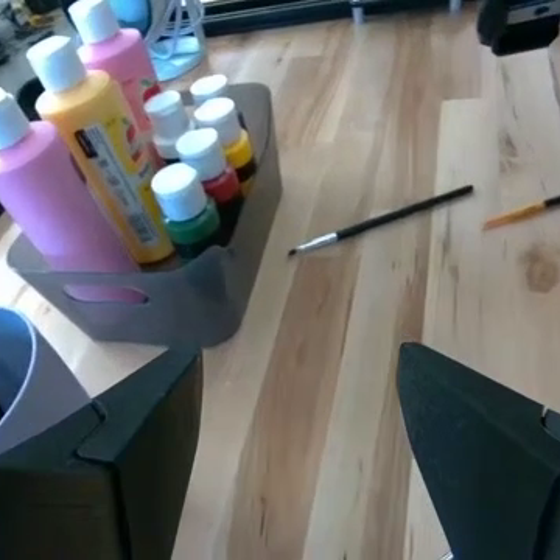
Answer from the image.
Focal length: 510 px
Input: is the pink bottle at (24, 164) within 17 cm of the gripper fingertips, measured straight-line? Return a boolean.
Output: false
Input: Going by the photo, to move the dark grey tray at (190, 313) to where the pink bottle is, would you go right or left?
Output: left
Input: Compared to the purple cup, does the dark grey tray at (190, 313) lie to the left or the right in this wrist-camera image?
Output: right
